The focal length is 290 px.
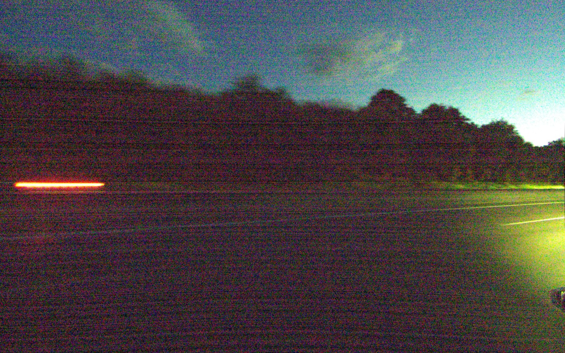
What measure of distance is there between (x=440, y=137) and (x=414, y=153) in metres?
5.48

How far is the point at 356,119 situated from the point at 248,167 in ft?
57.0

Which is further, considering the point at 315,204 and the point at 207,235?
the point at 315,204

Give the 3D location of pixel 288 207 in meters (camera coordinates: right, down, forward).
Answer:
(0.14, 1.10, 11.31)

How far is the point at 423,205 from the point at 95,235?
576 inches

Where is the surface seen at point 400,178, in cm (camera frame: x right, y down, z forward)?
(1958, -7, 4892)

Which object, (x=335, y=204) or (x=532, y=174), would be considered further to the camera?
(x=532, y=174)

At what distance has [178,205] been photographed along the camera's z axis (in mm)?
9295

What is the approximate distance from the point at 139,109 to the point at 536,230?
2895 centimetres

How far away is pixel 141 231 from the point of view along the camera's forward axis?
24.7 ft

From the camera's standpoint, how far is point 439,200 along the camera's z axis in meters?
16.4

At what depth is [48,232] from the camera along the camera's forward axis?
7.06 metres

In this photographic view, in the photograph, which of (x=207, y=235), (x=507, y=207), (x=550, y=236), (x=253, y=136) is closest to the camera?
(x=207, y=235)

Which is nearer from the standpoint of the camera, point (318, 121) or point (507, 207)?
point (507, 207)

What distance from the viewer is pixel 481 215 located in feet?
40.4

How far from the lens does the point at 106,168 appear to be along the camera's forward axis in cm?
2762

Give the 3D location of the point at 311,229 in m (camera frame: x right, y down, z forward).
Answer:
(0.76, 1.39, 8.21)

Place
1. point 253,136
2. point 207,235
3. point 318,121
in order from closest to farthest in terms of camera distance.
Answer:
point 207,235 → point 253,136 → point 318,121

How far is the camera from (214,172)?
1333 inches

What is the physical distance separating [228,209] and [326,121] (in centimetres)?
3012

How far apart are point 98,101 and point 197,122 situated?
28.3 feet

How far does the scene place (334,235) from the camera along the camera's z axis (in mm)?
7412

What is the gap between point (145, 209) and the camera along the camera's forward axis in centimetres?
878
